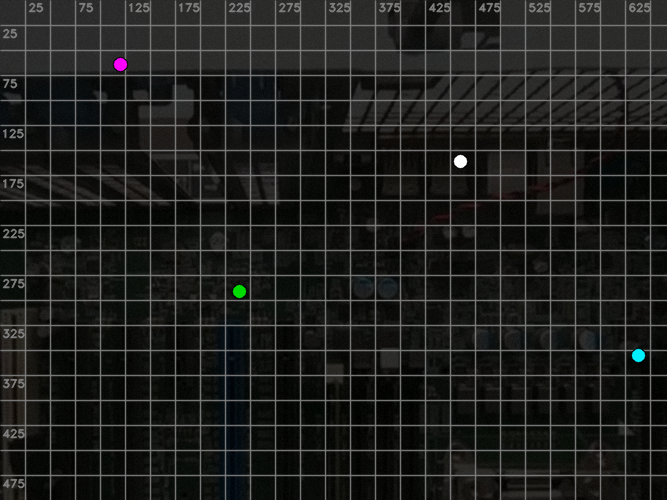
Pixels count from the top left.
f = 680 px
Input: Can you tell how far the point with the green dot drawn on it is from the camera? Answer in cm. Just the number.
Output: 26.5
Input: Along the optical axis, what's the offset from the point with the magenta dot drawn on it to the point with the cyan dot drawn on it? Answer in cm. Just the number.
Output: 15.0
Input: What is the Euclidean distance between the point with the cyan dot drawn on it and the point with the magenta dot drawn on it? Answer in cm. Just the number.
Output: 22.6
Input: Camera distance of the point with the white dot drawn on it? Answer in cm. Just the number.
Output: 25.8
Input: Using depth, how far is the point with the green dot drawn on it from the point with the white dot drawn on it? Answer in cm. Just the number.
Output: 9.7
